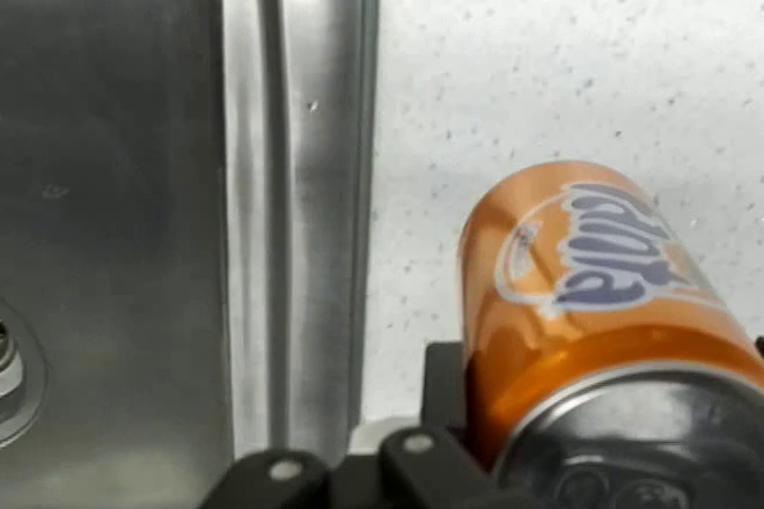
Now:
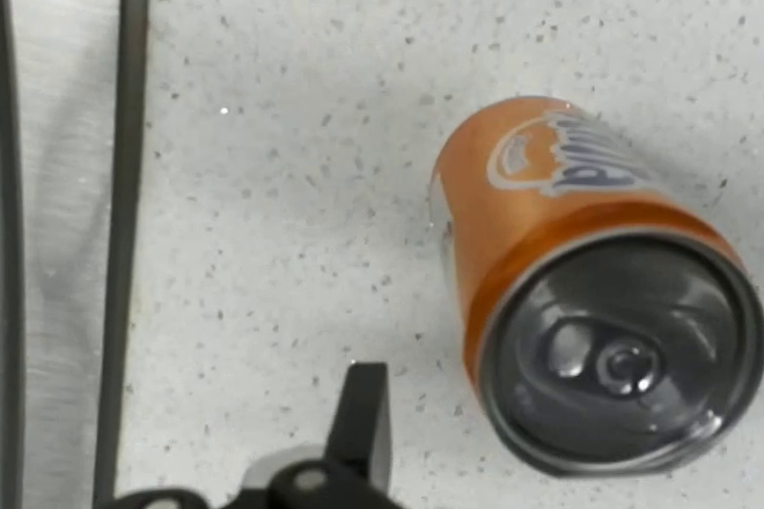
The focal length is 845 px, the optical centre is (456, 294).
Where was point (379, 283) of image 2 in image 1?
[577, 84]
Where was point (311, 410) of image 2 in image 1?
hidden
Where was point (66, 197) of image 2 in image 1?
[314, 39]
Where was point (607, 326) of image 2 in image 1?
moved
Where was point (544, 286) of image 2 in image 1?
moved
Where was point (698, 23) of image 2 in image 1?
out of view
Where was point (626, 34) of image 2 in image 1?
out of view
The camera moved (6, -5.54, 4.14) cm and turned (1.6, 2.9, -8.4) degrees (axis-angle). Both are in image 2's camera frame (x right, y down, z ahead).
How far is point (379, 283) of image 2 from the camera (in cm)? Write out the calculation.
Match in image 1: (577, 84)
Lens distortion: small
With the camera's turn undone = (577, 84) rotated by (-1.6, -2.9, 8.4) degrees = (560, 127)
Parallax in x = 560 − 379 = 181 px
Pixels from centre = 560 − 456 = 104 px
Depth = (focal length × move right − pixels from centre × move ahead) / parallax = (845 × 6 − 104 × 4.14) / 181 = (5070 − 430.56) / 181 = 4639.44 / 181 = 25.6 cm
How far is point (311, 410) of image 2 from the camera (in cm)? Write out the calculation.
Match in image 1: hidden, so can't triangulate
Depth ≈ 27.2 cm
